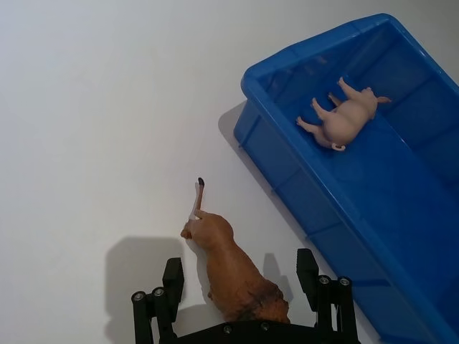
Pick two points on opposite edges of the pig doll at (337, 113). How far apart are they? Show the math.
Real size ≈ 6.3 cm
Edge pixels: (315, 138), (360, 90)
Apparent size = √((360 − 315)² + (138 − 90)²) = 66 px
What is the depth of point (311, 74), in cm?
23.7
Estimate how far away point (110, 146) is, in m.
0.216
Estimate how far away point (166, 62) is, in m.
0.258
